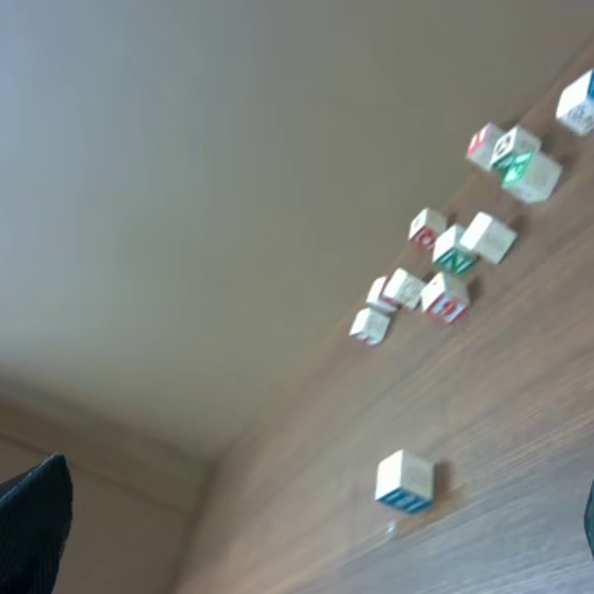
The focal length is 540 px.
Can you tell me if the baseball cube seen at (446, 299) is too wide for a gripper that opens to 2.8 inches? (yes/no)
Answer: no
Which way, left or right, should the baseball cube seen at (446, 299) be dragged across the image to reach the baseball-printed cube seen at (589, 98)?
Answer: right
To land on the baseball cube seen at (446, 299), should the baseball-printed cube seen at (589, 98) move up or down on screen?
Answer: down
